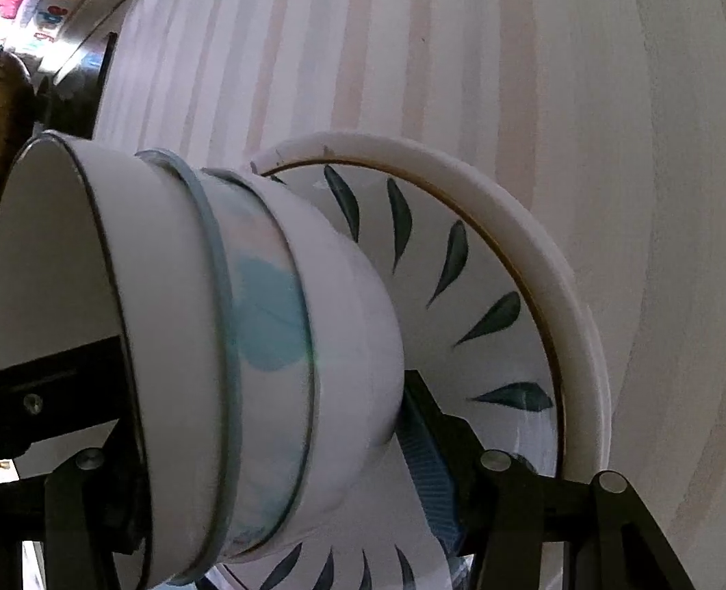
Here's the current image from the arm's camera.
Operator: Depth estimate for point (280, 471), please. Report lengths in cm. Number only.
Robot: 8.1
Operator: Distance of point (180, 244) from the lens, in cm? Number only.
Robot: 7.1
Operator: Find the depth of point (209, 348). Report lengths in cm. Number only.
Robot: 7.0
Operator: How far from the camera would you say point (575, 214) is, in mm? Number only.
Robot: 118
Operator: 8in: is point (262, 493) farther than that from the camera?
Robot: No.
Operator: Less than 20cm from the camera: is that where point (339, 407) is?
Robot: Yes.
